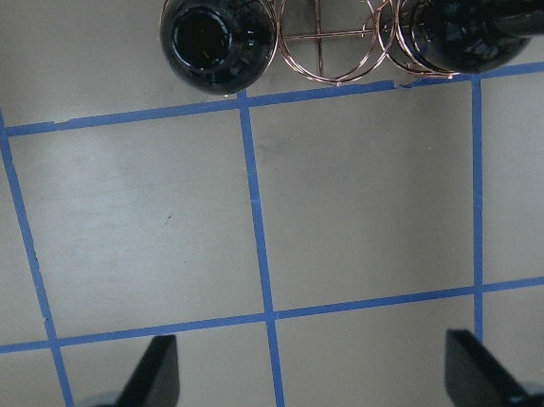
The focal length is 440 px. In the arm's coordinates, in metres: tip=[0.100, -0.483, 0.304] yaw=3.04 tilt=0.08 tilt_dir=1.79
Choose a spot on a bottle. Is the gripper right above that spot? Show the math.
Bottle: at (218, 27)
Where the gripper would land: (281, 187)
Error right in the picture ≈ -0.033 m
Error up in the picture ≈ 0.117 m
Picture right, in the arm's axes = (cos(yaw), sin(yaw)) = (cos(3.04), sin(3.04)) = (-0.995, 0.101)
Picture up, in the arm's axes = (-sin(yaw), cos(yaw)) = (-0.101, -0.995)
Move = error right · picture right + error up · picture up = -0.033 · (-0.995, 0.101) + 0.117 · (-0.101, -0.995) = (0.021, -0.120) m
New position = tip + move = (0.100, -0.483) + (0.021, -0.120) = (0.121, -0.603) m
Length of the move = √(0.021² + (-0.120)²) = 0.122 m
Lined up (within 0.02 m)? 0.122 ≥ 0.02, so no
